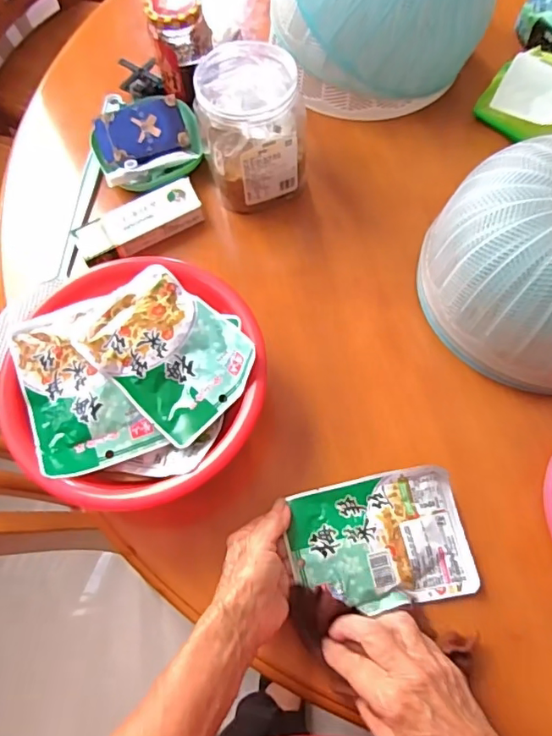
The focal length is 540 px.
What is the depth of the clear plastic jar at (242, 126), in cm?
59.3
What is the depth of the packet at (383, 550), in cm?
46.6
